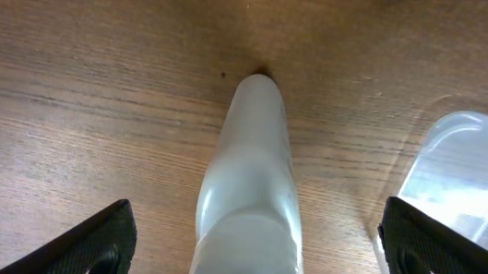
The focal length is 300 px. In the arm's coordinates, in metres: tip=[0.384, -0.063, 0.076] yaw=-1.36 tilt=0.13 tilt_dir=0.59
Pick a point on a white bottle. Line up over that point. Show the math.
White bottle: at (248, 222)
Going straight down, the gripper lands at: (267, 117)
Error right in the image: about -0.001 m
Error up in the image: about 0.013 m, ignoring height (the point only appears below the landing spot because of the viewpoint)
Image right, in the arm's axes = (cos(yaw), sin(yaw)) = (cos(-1.36), sin(-1.36)) = (0.209, -0.978)
Image up, in the arm's axes = (-sin(yaw), cos(yaw)) = (0.978, 0.209)
Move = error right * image right + error up * image up = -0.001 * (0.209, -0.978) + 0.013 * (0.978, 0.209) = (0.013, 0.004) m
Target = tip + move = (0.384, -0.063) + (0.013, 0.004) = (0.397, -0.059) m
Length of the move = sqrt(0.013^2 + 0.004^2) = 0.014 m
Already lined up (within 0.02 m)? 0.014 < 0.02, so yes
